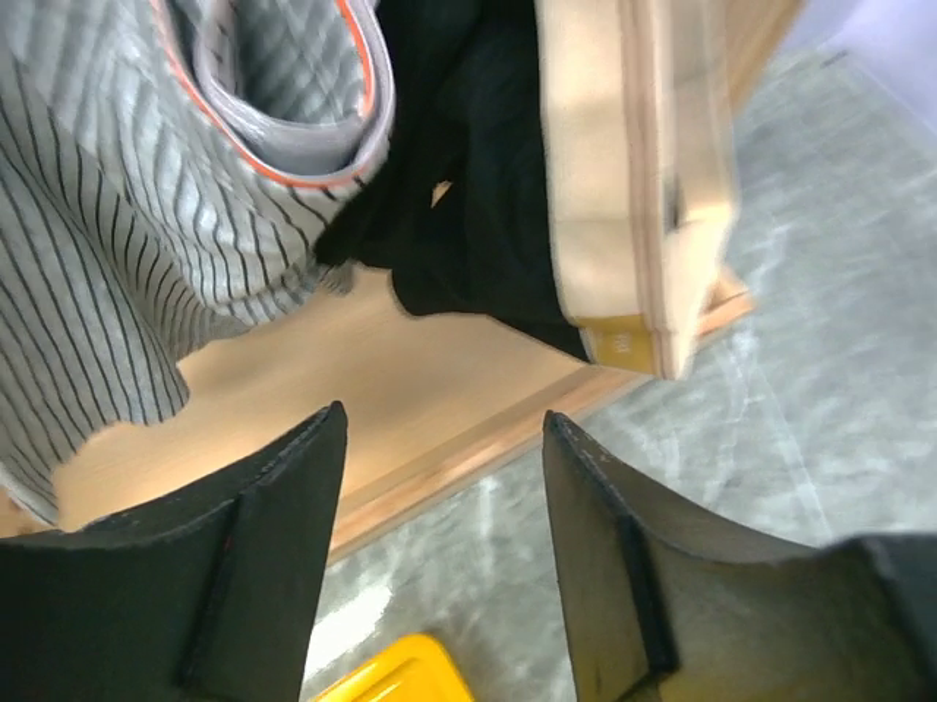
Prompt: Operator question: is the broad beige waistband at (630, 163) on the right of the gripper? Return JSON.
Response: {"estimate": true}

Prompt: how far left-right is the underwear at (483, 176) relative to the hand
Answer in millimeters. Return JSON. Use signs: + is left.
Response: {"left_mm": -10}

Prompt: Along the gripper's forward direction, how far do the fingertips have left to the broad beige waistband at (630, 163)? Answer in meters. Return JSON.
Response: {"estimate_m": 0.051}

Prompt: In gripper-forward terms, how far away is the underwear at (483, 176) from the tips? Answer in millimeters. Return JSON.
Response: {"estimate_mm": 65}

